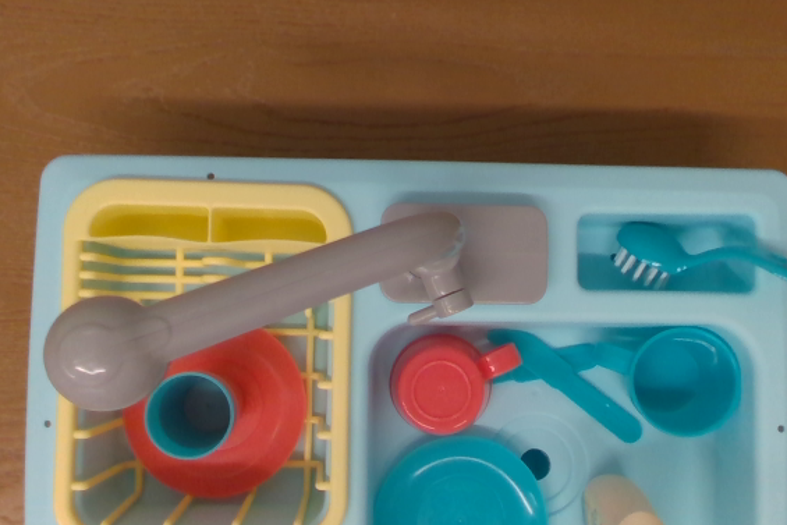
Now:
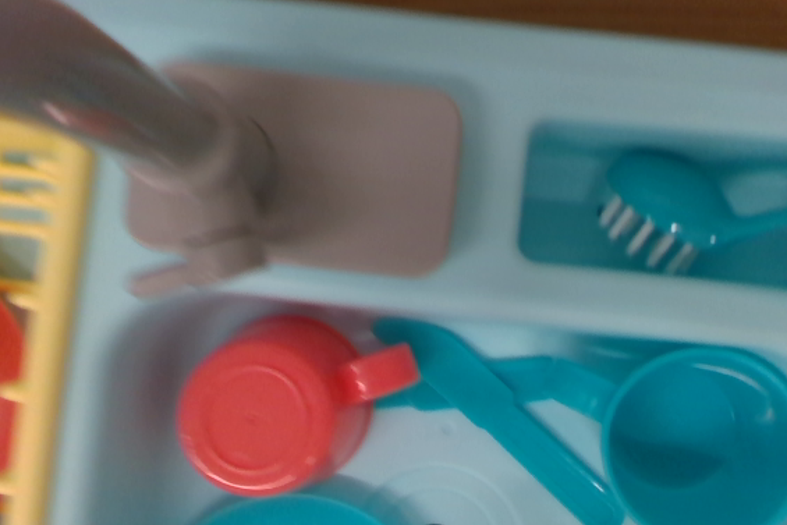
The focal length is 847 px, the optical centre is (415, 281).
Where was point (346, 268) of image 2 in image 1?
[495, 302]
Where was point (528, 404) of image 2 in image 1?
[580, 372]
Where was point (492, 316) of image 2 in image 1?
[568, 321]
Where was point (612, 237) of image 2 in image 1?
[623, 272]
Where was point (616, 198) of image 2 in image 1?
[623, 250]
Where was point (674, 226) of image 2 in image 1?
[656, 263]
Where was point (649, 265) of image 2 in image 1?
[645, 286]
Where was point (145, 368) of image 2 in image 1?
[374, 369]
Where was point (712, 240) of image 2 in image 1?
[678, 270]
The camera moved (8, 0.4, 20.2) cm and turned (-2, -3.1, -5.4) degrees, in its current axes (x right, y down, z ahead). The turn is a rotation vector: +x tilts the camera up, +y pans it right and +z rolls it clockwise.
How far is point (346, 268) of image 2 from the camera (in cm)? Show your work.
Same point in image 1: (495, 302)
Lens distortion: small
Without the rotation = (495, 302) rotated by (2, 3.1, 5.4) degrees = (540, 282)
Disparity in x = 540 - 346 = 194 px
Pixels from centre = 540 - 415 = 125 px
Depth = (focal length × move right - pixels from centre × move ahead) / disparity = (847 × 8 - 125 × 20.2) / 194 = (6776 - 2525) / 194 = 4251 / 194 = 21.9 cm
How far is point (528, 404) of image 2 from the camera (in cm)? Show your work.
Same point in image 1: (580, 372)
Lens distortion: small
Without the rotation = (580, 372) rotated by (2, 3.1, 5.4) degrees = (619, 361)
Disparity in x = 619 - 528 = 91 px
Pixels from centre = 619 - 415 = 204 px
Depth = (focal length × move right - pixels from centre × move ahead) / disparity = (847 × 8 - 204 × 20.2) / 91 = (6776 - 4120.8) / 91 = 2655.2 / 91 = 29.2 cm
